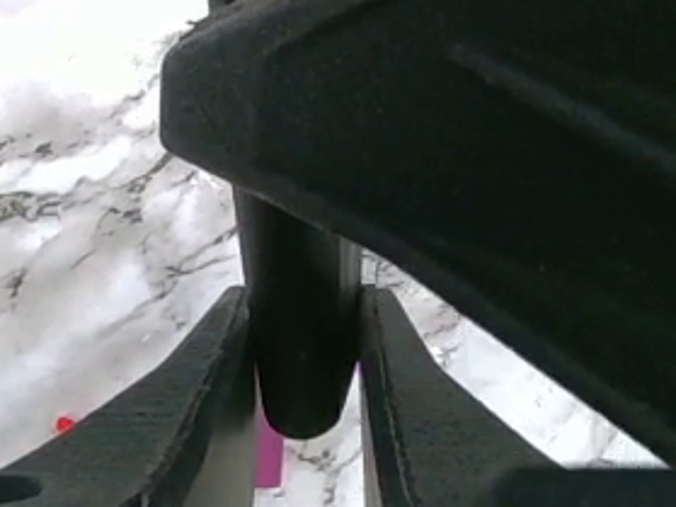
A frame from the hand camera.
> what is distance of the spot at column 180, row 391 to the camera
about 10.2 centimetres
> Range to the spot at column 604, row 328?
about 8.2 centimetres
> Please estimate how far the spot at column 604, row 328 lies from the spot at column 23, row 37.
about 21.5 centimetres
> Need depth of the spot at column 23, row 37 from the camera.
about 25.6 centimetres
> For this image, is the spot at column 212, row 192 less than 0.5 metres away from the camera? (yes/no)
yes
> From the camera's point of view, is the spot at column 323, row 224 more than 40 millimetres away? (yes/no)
yes
